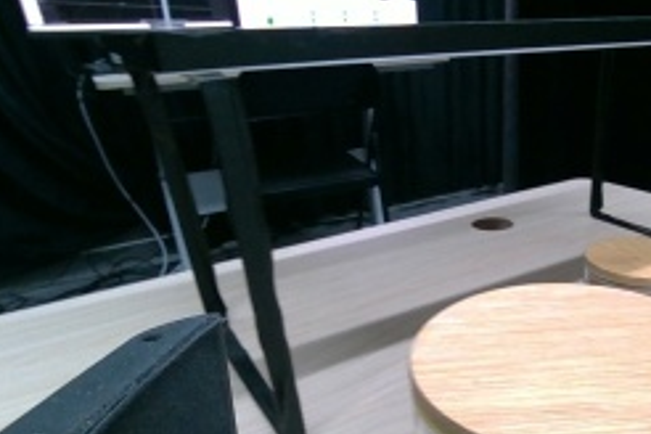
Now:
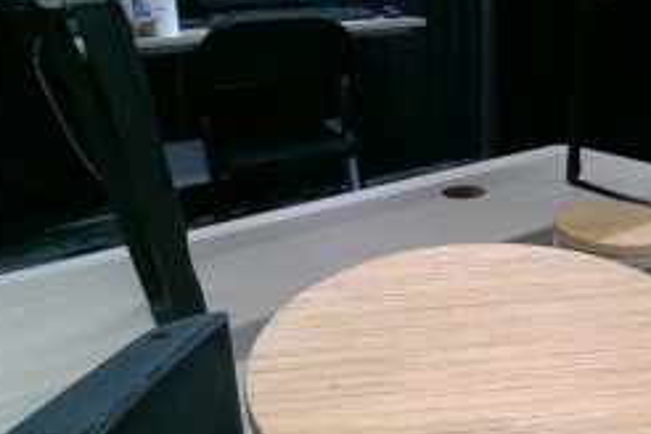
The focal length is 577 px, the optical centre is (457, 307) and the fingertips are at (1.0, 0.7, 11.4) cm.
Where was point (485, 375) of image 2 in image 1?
[575, 376]
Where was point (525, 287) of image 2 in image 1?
[593, 317]
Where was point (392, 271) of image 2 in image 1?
[492, 304]
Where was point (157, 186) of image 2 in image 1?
[254, 226]
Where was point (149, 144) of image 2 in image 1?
[250, 190]
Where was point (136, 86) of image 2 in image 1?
[242, 143]
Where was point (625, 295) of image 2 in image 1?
out of view
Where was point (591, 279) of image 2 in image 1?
[640, 311]
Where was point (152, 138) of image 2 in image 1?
[252, 185]
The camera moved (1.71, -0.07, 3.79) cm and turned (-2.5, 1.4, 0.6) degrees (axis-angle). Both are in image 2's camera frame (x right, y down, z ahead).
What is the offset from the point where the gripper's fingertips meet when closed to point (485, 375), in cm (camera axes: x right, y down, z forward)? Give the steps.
Same point in image 1: (575, 376)
Lens distortion: small
With the camera's turn undone = (575, 376) rotated by (2.5, -1.4, -0.6) degrees = (560, 349)
Disparity in x = 560 - 485 = 75 px
Pixels from centre = 560 - 457 = 103 px
Depth = (focal length * move right - pixels from centre * move ahead) / disparity = (577 * 1.71 - 103 * 3.79) / 75 = (986.67 - 390.37) / 75 = 596.3 / 75 = 8.0 cm
Right of the camera = (x - centre x) * depth / focal length = (485 - 457) * 8.0 / 577 = 0.4 cm
Down from the camera = (y - centre y) * depth / focal length = (375 - 307) * 8.0 / 577 = 0.9 cm
Offset = (right, down, depth) - fingertips = (0.4, 0.9, 8.0) - (1.0, 0.7, 11.4) = (-0.6, 0.2, -3.4) cm
Between the fingers? maybe
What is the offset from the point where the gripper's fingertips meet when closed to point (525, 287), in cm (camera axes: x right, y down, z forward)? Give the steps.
Same point in image 1: (593, 317)
Lens distortion: small
With the camera's turn undone = (593, 317) rotated by (2.5, -1.4, -0.6) degrees = (578, 290)
Disparity in x = 578 - 525 = 53 px
Pixels from centre = 578 - 457 = 121 px
Depth = (focal length * move right - pixels from centre * move ahead) / disparity = (577 * 1.71 - 121 * 3.79) / 53 = (986.67 - 458.59) / 53 = 528.08 / 53 = 10.0 cm
Right of the camera = (x - centre x) * depth / focal length = (525 - 457) * 10.0 / 577 = 1.2 cm
Down from the camera = (y - centre y) * depth / focal length = (287 - 307) * 10.0 / 577 = -0.3 cm
Offset = (right, down, depth) - fingertips = (1.2, -0.3, 10.0) - (1.0, 0.7, 11.4) = (0.2, -1.0, -1.4) cm
Between the fingers? maybe
